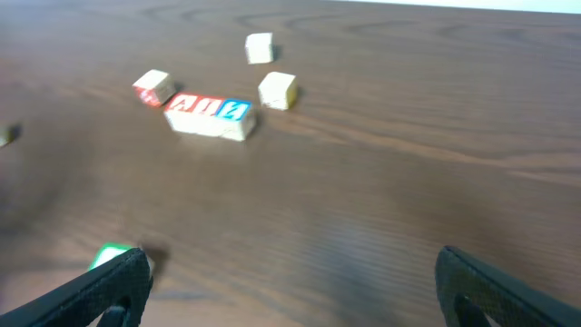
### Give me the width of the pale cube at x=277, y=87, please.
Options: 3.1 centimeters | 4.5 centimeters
4.5 centimeters

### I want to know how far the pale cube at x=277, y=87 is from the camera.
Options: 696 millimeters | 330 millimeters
330 millimeters

